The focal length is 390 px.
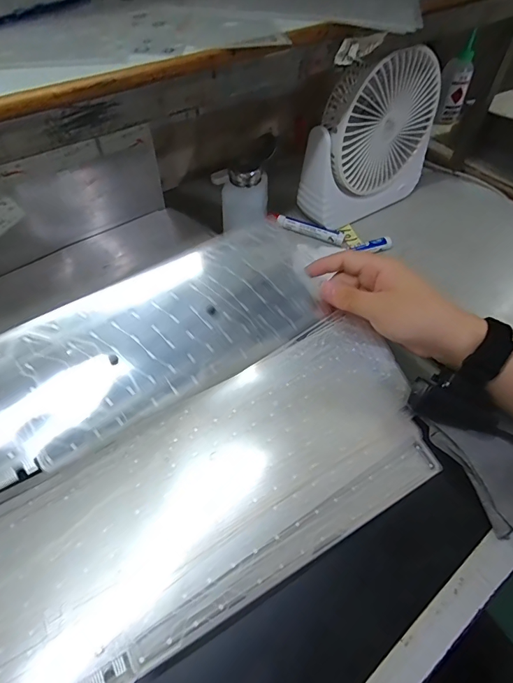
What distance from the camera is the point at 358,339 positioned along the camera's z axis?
0.384m

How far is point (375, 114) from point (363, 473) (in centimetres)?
40.8

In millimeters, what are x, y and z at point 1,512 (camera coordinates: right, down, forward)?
(-196, 131, 299)

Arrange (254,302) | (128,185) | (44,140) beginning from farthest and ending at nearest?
(128,185) → (254,302) → (44,140)

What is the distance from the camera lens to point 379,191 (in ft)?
1.811

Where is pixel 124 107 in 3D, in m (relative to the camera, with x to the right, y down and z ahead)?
(-0.091, -0.161, 0.268)

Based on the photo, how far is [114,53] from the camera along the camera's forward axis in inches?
10.46

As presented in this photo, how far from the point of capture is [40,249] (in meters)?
0.458

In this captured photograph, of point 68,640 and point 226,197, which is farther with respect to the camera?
point 226,197

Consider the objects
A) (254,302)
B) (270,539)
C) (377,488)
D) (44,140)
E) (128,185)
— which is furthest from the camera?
(128,185)

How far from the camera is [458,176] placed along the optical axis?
0.662m

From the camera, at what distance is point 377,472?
1.095 feet

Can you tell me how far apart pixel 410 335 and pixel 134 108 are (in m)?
0.281

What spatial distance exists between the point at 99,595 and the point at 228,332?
0.716ft

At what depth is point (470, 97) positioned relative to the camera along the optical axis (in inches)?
29.90

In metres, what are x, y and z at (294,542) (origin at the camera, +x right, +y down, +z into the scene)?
(0.029, 0.153, 0.296)

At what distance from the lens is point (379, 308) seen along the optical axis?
341 mm

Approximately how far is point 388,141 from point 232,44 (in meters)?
0.298

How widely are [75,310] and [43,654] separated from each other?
240 millimetres

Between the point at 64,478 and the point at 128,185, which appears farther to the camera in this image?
the point at 128,185

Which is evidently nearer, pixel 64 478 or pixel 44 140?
pixel 44 140

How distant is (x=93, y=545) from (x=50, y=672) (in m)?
0.072

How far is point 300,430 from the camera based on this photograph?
343 mm
